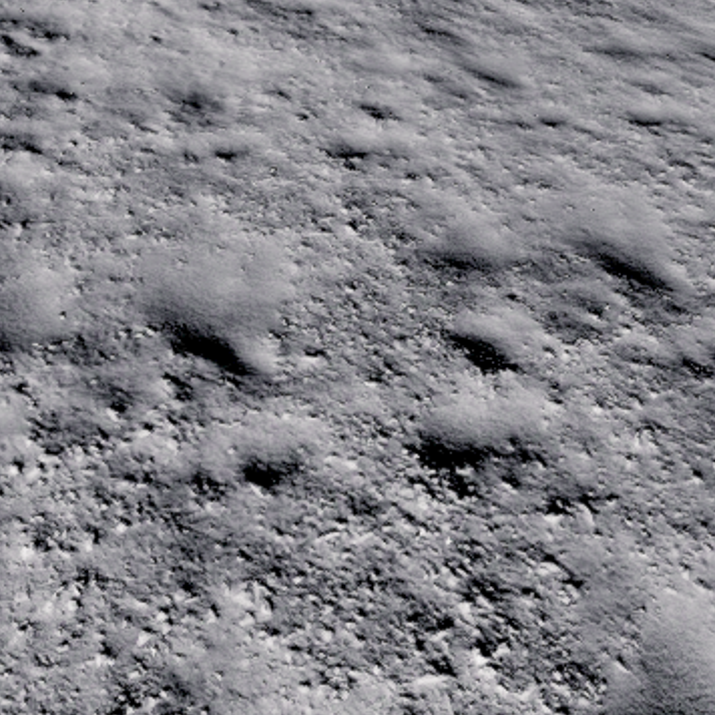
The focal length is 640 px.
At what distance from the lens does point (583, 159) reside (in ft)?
24.2

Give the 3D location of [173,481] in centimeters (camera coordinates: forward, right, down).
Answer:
(503, -124, 82)

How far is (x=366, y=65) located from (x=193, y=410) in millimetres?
5928

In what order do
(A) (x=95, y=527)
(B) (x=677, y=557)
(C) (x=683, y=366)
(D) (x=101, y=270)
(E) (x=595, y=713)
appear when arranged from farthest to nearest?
(D) (x=101, y=270) → (C) (x=683, y=366) → (A) (x=95, y=527) → (B) (x=677, y=557) → (E) (x=595, y=713)

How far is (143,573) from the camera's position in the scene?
15.3ft

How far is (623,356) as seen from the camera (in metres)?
5.51

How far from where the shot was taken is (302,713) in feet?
13.4

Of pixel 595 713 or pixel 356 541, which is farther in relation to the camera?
pixel 356 541

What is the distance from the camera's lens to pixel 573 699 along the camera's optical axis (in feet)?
13.1

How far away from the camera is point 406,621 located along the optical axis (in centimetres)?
434

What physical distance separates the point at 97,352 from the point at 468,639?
12.0ft

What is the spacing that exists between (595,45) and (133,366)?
8425 millimetres

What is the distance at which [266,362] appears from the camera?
564cm

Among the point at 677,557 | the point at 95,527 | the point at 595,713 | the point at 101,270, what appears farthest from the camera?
the point at 101,270

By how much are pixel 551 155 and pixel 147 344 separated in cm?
500

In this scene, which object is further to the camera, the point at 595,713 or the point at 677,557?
the point at 677,557

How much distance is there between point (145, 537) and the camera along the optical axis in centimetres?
480

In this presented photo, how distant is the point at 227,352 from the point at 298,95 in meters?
4.30

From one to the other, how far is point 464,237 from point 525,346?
1.52 m

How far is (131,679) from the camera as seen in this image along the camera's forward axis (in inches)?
169

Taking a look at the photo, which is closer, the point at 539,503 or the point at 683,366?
the point at 539,503

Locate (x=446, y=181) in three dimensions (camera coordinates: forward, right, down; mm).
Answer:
(7152, 1040, -2038)

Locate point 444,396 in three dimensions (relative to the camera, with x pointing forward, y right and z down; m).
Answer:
(5.34, 0.75, 0.30)
